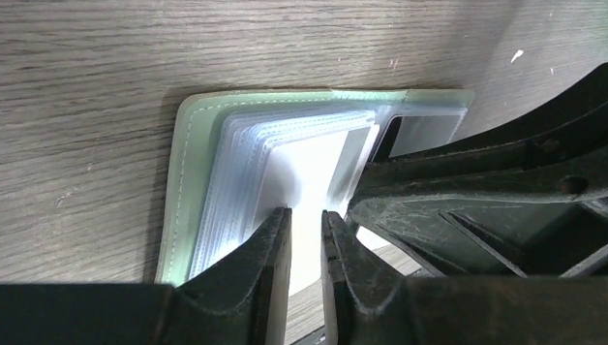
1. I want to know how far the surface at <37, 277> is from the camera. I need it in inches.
about 4.7 in
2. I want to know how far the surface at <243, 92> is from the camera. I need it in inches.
about 4.9 in
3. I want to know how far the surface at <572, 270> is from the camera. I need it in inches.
about 6.0 in
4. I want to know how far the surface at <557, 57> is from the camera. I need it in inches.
about 10.3 in
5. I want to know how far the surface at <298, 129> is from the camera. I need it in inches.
about 5.6 in
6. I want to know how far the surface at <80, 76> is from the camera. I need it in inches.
about 3.7 in
